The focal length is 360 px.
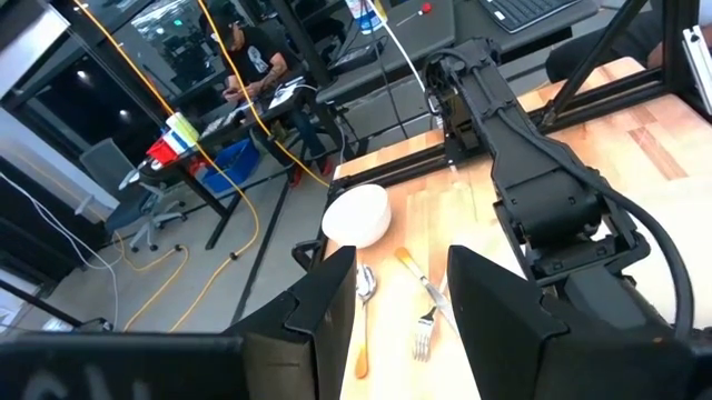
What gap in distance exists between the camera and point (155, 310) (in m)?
2.73

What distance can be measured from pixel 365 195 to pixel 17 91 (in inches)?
189.20

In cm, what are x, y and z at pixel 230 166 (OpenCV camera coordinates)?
(-125.6, -36.9, 351.5)

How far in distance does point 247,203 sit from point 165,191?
4.281 ft

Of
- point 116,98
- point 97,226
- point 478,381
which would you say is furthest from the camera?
point 97,226

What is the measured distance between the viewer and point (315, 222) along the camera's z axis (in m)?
2.48

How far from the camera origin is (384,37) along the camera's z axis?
3.910 ft

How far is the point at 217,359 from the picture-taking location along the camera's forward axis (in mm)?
36

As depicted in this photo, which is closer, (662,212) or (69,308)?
(662,212)

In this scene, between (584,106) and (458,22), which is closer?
(584,106)

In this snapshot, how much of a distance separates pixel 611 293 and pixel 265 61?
2754mm

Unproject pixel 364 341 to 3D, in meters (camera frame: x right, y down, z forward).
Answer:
(0.008, 0.227, 0.592)

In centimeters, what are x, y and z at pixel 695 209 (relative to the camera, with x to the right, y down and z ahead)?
(45.1, 0.8, 47.8)

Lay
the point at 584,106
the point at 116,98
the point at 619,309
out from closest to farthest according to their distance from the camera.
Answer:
the point at 619,309 < the point at 584,106 < the point at 116,98

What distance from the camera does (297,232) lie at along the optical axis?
2505 millimetres

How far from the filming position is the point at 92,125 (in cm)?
395.1

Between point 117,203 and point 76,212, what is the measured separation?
1.376 ft

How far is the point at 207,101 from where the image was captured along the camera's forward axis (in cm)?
361.1

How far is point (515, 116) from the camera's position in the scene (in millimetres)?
323

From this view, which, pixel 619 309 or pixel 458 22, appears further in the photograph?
pixel 458 22

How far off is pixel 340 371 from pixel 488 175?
70.0 cm

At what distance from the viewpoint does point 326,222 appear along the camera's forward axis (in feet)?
2.49

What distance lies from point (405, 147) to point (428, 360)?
0.56 m
